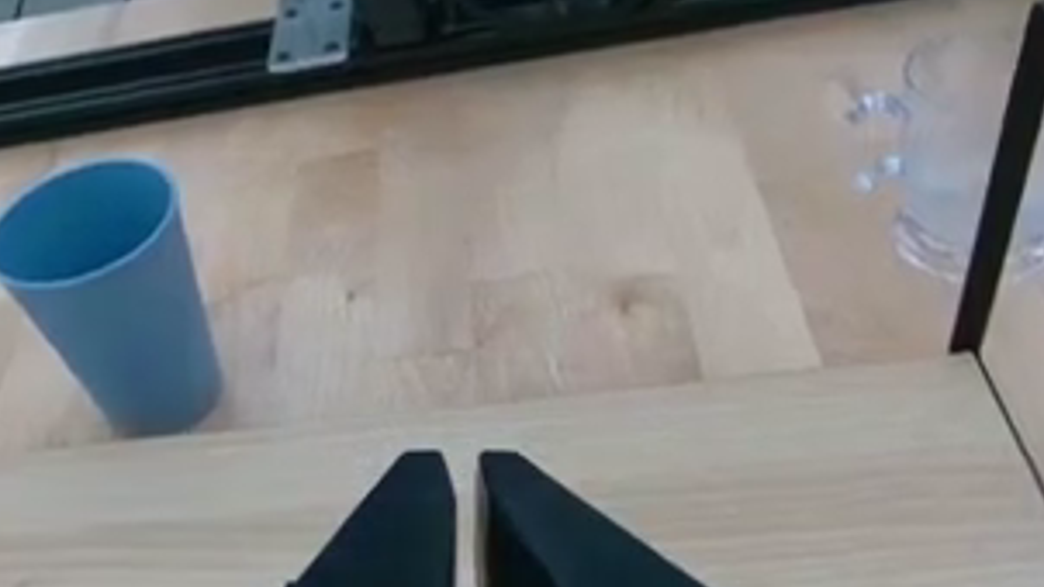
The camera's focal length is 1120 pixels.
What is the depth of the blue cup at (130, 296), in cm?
44.7
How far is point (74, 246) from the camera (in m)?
0.485
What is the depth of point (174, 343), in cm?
47.2
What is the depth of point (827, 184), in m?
0.532
